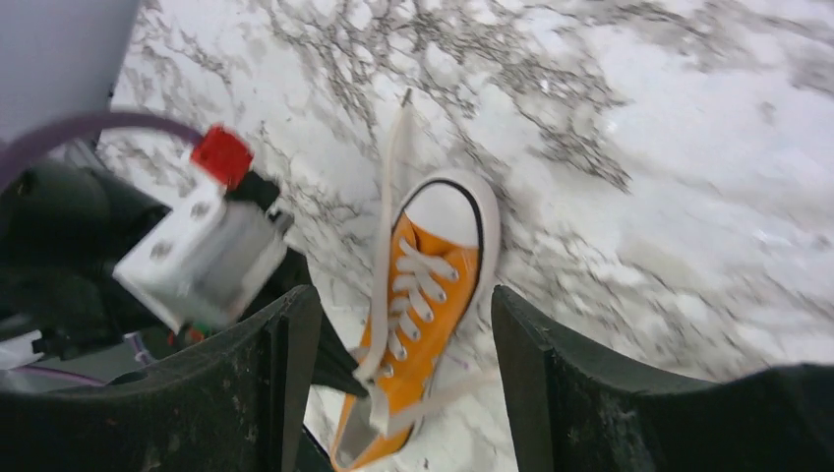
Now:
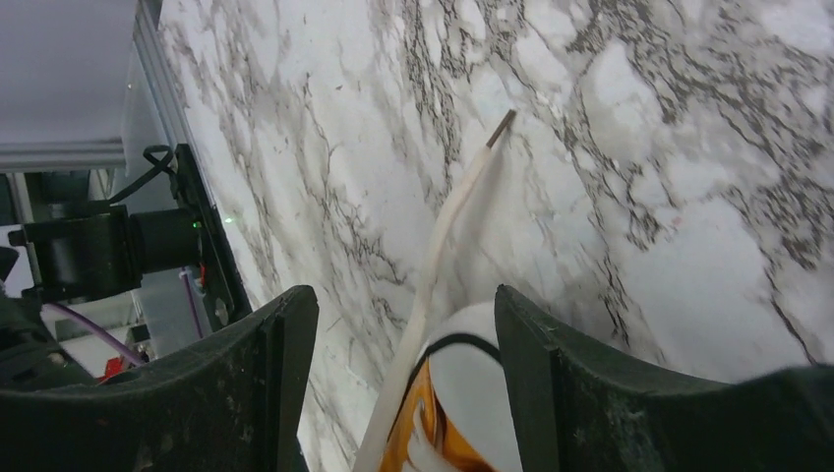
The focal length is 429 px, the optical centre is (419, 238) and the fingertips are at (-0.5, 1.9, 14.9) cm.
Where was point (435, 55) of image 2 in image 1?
[348, 78]
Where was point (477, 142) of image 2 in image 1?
[383, 109]
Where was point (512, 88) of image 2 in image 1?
[393, 77]
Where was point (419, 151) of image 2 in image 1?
[351, 130]
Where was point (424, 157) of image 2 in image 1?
[355, 132]
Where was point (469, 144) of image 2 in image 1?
[379, 112]
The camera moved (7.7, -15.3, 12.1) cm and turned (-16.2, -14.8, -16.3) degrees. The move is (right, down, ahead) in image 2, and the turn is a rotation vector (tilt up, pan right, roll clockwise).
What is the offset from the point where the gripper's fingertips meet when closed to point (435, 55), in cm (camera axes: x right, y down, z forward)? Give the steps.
In image 1: (348, 78)
Lens distortion: small
Corrected for the turn = (348, 78) rotated by (16.2, 14.8, 16.3) degrees = (532, -81)
Disparity in y = -81 − 55 = -136 px
Pixels from centre = -81 − 238 = -319 px
Depth = (focal length × move down − pixels from centre × move ahead) ÷ disparity = (429 × (-15.3) − (-319) × 12.1) ÷ (-136) = (-6563.7 − (-3859.9)) ÷ (-136) = -2703.8 ÷ (-136) = 19.9 cm
Right of the camera = (x − centre x) × depth ÷ focal length = (435 − 419) × 19.9 ÷ 429 = 0.7 cm
Down from the camera = (y − centre y) × depth ÷ focal length = (55 − 238) × 19.9 ÷ 429 = -8.5 cm
From the fingertips = (right, down, depth) − fingertips = (0.7, -8.5, 19.9) − (-0.5, 1.9, 14.9) = (1.2, -10.4, 5.0) cm
Would the fingertips close on that exact spot? no
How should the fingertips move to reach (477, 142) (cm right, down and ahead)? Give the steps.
In image 1: (383, 109)
Lens distortion: small
Corrected for the turn = (383, 109) rotated by (16.2, 14.8, 16.3) degrees = (561, -33)
Disparity in y = -33 − 142 = -175 px
Pixels from centre = -33 − 238 = -271 px
Depth = (focal length × move down − pixels from centre × move ahead) ÷ disparity = (429 × (-15.3) − (-271) × 12.1) ÷ (-175) = (-6563.7 − (-3279.1)) ÷ (-175) = -3284.6 ÷ (-175) = 18.8 cm
Right of the camera = (x − centre x) × depth ÷ focal length = (477 − 419) × 18.8 ÷ 429 = 2.5 cm
Down from the camera = (y − centre y) × depth ÷ focal length = (142 − 238) × 18.8 ÷ 429 = -4.2 cm
From the fingertips = (right, down, depth) − fingertips = (2.5, -4.2, 18.8) − (-0.5, 1.9, 14.9) = (3.0, -6.1, 3.9) cm
Would the fingertips close on that exact spot? no
